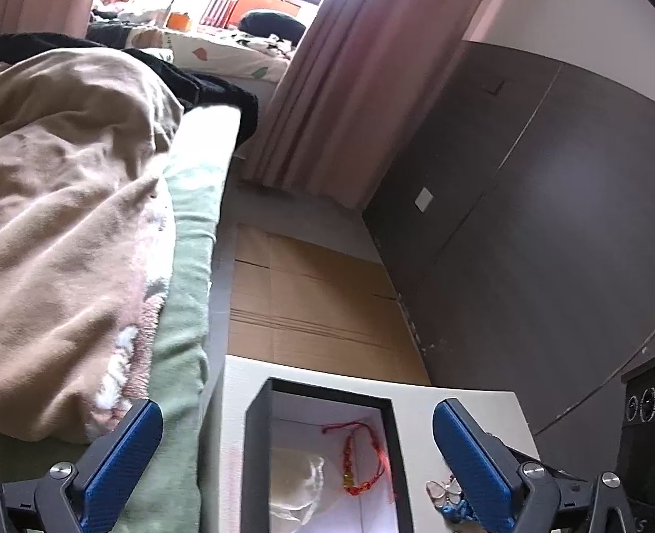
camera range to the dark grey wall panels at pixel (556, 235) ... 0.75 metres.
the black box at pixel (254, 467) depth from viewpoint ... 0.18 metres.
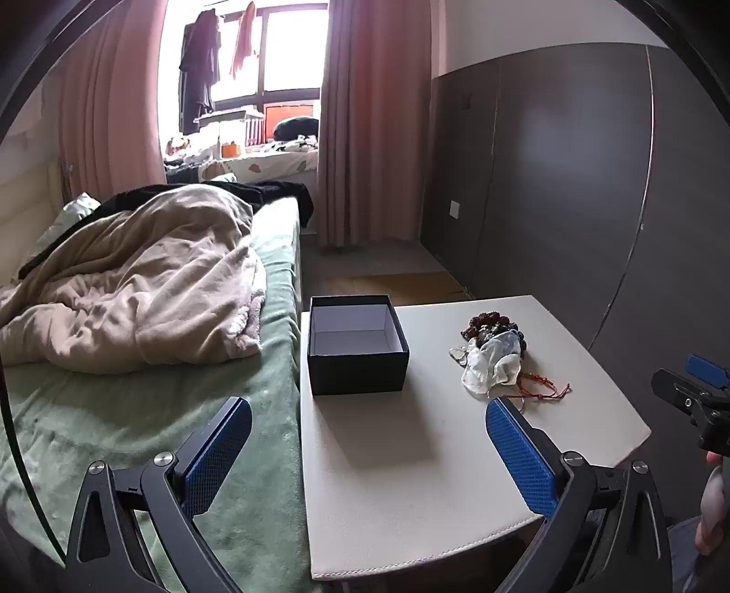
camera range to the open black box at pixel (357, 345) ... 0.38 metres.
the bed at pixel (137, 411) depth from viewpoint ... 0.25 metres.
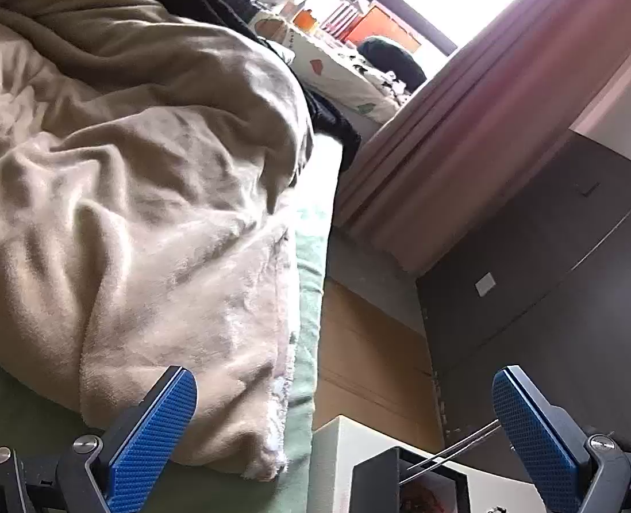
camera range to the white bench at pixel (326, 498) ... 0.26 metres.
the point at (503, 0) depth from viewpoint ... 1.79 metres.
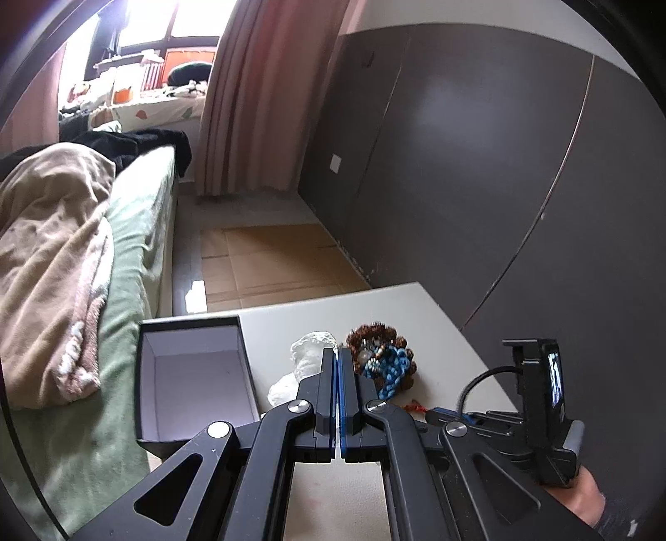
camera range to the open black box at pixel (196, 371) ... 0.23 metres.
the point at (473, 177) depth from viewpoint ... 0.63 metres.
